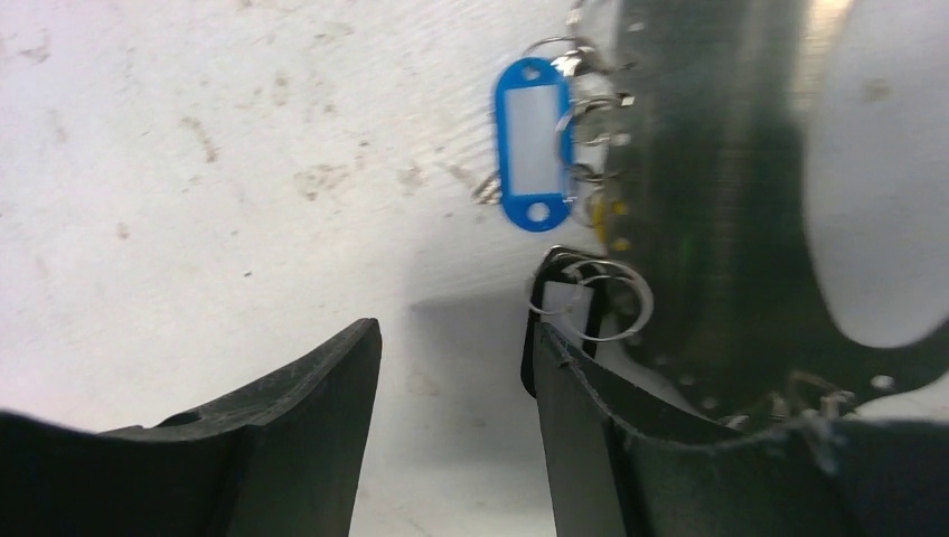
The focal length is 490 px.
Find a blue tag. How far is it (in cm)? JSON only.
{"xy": [532, 90], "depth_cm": 13.8}
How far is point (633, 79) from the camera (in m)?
0.130
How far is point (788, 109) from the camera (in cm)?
12.1
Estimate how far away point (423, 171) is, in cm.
15.5
